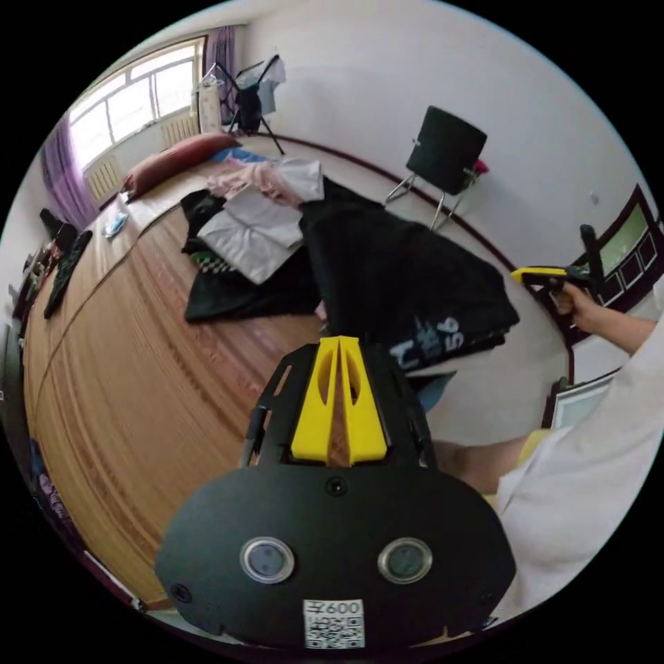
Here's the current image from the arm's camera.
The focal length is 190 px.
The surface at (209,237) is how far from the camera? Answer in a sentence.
The image puts the surface at (209,237) at a depth of 78.4 cm.

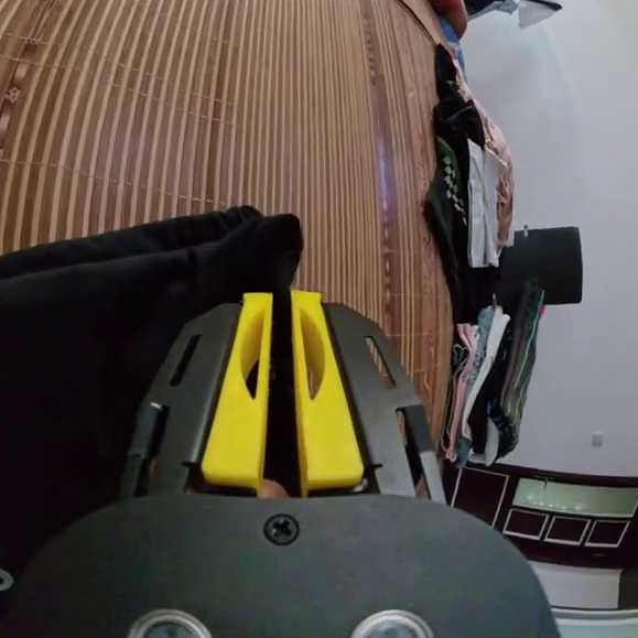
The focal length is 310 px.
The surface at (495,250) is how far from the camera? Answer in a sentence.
The image puts the surface at (495,250) at a depth of 129.5 cm.

